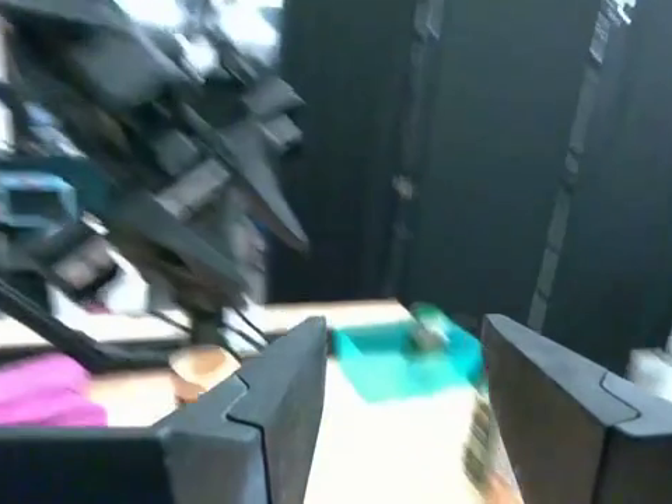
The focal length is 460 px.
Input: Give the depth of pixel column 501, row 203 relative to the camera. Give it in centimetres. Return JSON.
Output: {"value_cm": 134}
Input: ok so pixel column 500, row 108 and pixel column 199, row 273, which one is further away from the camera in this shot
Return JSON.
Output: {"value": "pixel column 500, row 108"}
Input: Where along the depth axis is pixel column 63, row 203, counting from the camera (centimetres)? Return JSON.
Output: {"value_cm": 237}
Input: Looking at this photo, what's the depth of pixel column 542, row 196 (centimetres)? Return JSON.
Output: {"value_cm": 135}
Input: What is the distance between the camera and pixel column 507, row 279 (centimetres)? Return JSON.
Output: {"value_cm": 145}
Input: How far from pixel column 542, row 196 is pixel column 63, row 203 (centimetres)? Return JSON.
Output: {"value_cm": 226}
